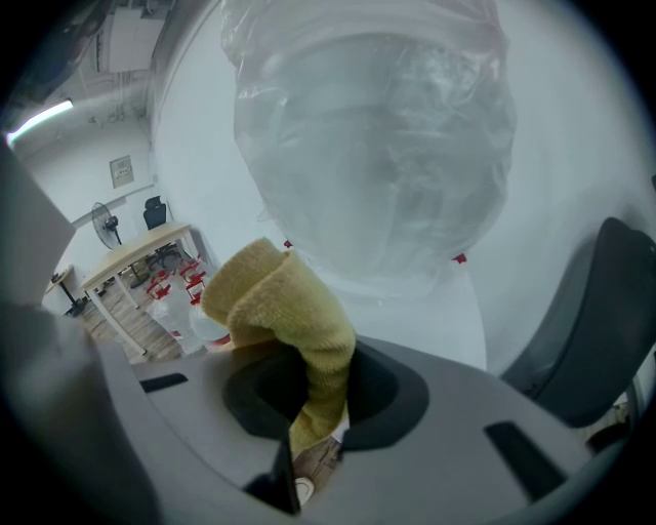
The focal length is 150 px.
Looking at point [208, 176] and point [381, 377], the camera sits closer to point [381, 377].
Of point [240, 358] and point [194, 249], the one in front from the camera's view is point [240, 358].
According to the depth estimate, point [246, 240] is 0.632 meters from the camera.
